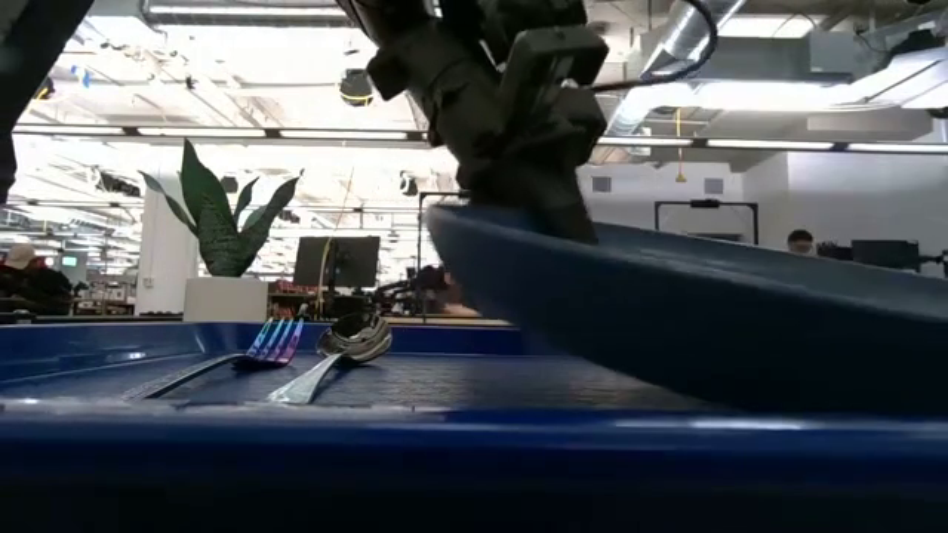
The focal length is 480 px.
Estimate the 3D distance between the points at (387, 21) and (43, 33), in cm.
27.8
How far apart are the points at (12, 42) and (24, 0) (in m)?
0.032
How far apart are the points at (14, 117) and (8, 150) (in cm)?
2.7
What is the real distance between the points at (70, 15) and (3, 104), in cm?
8.8
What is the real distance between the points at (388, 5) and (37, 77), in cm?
30.2
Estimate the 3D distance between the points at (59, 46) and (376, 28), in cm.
26.9
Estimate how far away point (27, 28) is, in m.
0.368
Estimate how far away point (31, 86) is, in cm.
39.1
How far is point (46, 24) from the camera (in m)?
0.378
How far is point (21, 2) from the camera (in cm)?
36.1
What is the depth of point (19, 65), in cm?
37.6
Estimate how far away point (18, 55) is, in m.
0.372
